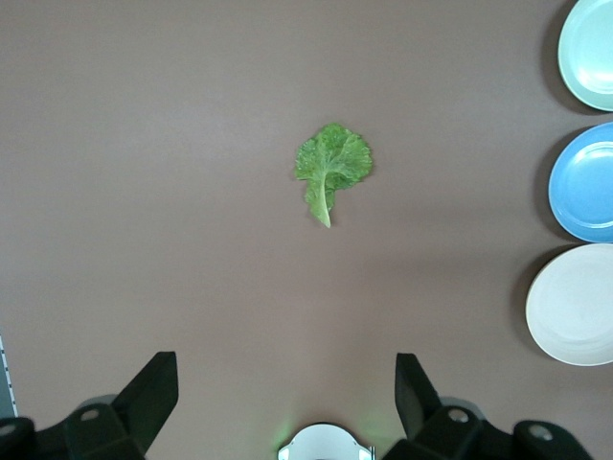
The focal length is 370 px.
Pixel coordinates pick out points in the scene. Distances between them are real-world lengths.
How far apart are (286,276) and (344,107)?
31.6 cm

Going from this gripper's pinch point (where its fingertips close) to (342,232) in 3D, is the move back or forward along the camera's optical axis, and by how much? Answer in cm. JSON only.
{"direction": "forward", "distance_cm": 50.5}

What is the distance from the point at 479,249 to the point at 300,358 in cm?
39.1

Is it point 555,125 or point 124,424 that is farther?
point 555,125

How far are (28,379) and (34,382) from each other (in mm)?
15

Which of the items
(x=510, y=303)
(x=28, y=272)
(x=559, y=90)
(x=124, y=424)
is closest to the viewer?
(x=124, y=424)

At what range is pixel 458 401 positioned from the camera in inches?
28.26

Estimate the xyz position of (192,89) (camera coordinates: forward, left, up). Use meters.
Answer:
(0.637, 0.201, 0.249)

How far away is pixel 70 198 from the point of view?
68.7cm

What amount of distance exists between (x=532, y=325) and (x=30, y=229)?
0.949 metres

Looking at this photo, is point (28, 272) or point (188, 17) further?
point (28, 272)

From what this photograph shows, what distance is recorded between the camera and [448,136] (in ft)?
2.059

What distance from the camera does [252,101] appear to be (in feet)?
2.083

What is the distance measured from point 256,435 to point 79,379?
38.4 cm

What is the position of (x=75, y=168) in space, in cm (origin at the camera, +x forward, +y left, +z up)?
(67.5, 43.0, 12.1)

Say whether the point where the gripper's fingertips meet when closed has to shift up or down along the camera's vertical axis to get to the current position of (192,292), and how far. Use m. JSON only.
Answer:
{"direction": "down", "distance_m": 0.050}

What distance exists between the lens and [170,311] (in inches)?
28.29

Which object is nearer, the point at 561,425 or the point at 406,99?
the point at 406,99

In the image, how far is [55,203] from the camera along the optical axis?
0.690 meters

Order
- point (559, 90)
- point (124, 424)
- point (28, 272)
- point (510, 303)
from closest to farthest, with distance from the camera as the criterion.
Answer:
point (124, 424) → point (559, 90) → point (510, 303) → point (28, 272)

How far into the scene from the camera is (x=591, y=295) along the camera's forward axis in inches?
25.75

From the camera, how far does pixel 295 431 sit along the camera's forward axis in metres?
0.753

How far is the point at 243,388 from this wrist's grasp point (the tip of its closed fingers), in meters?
0.639

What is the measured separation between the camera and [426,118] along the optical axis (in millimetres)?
624

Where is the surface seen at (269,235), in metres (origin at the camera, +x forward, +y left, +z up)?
(0.678, 0.073, -0.002)

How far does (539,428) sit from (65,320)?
0.851 metres

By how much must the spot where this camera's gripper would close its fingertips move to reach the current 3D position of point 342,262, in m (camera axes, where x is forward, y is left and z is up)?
(0.515, -0.070, 0.011)
